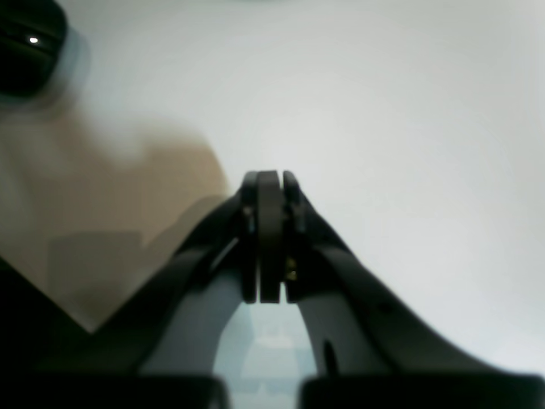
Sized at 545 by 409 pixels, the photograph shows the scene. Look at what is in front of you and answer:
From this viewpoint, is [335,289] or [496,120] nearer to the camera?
[335,289]

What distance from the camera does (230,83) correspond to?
6.94 inches

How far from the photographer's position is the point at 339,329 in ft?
0.226

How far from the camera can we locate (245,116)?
17.2 cm

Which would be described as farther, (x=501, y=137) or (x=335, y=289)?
(x=501, y=137)

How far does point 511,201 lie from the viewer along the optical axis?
152 millimetres

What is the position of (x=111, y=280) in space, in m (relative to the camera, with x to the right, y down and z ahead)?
(-0.085, 0.040, 0.161)

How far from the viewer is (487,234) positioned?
0.150 metres

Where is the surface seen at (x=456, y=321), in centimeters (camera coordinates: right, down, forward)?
(8.6, 5.5, 14.5)

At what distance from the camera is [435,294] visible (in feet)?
0.483

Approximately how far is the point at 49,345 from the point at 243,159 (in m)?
0.141

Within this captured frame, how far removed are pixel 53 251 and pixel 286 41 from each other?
176 mm

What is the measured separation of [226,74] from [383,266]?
0.442 ft

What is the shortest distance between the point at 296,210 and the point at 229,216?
0.021 meters

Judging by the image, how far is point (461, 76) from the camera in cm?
16.5

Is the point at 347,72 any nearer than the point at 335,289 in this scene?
No

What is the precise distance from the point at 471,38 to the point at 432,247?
11.6cm

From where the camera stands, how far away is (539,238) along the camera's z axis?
148 millimetres

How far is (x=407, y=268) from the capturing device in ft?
0.492

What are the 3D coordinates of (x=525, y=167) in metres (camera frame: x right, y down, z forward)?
(0.126, -0.018, 0.154)

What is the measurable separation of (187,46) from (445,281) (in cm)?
19.0
